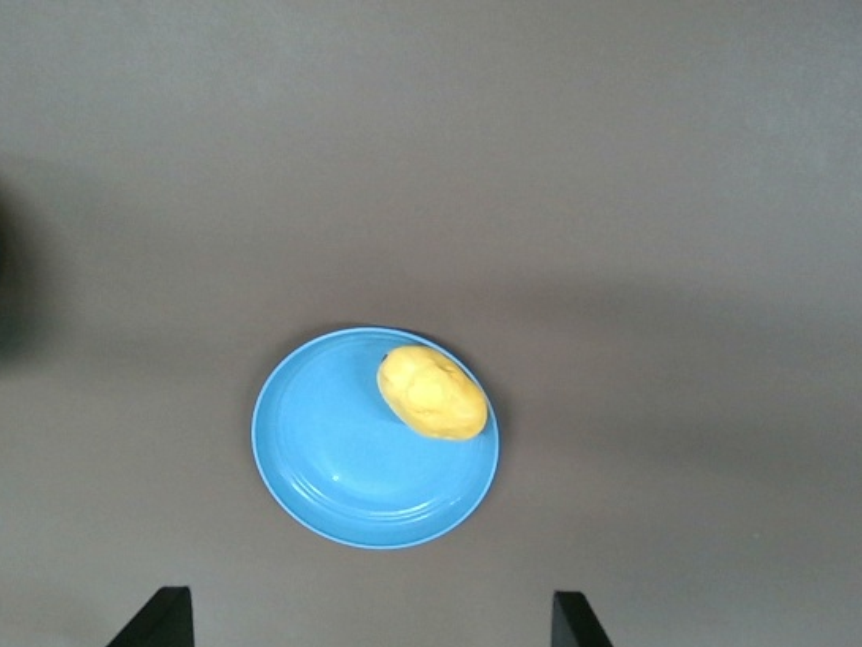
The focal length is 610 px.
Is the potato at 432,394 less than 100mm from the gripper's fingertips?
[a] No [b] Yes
a
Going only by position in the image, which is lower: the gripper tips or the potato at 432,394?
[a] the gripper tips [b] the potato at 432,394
a
